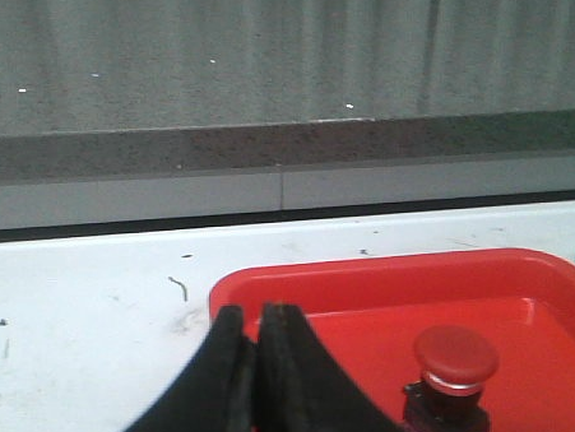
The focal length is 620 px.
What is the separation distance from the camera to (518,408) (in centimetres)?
37.2

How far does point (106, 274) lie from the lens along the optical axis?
1.596 ft

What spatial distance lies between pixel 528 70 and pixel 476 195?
15.5 centimetres

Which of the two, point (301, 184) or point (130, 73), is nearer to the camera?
point (301, 184)

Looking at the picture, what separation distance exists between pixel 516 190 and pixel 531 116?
8.2 centimetres

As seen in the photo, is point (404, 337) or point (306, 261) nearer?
point (404, 337)

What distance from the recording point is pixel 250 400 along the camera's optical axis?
0.096 metres

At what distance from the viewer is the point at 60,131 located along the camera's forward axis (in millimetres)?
492

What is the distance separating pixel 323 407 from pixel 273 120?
453 mm

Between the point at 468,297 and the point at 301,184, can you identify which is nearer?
the point at 468,297

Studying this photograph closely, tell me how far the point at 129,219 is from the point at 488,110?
0.327m

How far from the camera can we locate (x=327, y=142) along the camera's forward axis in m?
0.531

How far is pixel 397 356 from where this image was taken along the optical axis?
1.339 feet

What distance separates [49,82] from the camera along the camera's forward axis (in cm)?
60.3

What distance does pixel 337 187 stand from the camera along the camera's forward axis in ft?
1.860

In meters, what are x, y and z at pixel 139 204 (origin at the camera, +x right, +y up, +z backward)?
(-0.129, 0.010, -0.540)

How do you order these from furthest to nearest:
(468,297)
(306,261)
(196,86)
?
(196,86) > (306,261) > (468,297)

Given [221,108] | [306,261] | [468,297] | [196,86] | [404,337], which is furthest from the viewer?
[196,86]

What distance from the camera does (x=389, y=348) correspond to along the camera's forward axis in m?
0.414

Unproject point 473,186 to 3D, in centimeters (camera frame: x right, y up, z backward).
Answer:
(17.3, 2.7, -59.3)

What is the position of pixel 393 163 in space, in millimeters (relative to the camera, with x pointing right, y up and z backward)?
(94, 47, -560)
